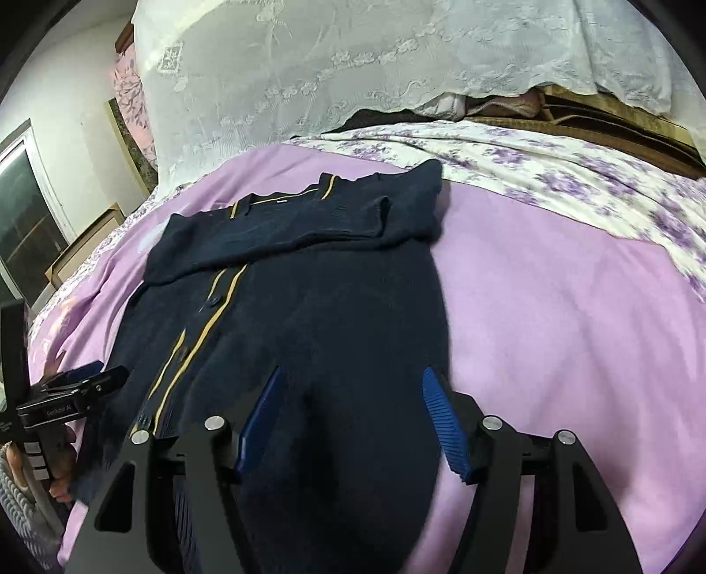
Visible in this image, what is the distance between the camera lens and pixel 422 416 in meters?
0.107

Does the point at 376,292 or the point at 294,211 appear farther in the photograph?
the point at 294,211

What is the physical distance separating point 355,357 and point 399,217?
0.450 feet

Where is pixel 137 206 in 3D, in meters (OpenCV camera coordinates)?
(-1.403, -0.600, 1.258)

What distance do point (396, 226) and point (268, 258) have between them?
4.39 inches

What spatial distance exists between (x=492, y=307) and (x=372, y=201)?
0.556 ft

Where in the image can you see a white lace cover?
[353,66]

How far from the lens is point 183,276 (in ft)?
0.804

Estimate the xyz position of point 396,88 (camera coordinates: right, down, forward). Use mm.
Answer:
(95, -491, 486)

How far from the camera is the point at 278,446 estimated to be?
0.104 meters

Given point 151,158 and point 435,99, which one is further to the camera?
point 151,158

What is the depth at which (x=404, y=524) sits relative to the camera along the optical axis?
3.05 inches

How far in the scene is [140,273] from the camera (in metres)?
0.287

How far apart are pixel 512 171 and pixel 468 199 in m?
0.093

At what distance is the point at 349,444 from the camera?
0.103 metres

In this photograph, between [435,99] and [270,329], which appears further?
[435,99]

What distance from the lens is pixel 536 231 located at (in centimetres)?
18.7

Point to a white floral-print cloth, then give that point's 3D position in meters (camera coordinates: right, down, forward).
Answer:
(573, 176), at (0.257, -0.145, 0.217)

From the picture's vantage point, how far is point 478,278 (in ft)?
0.534
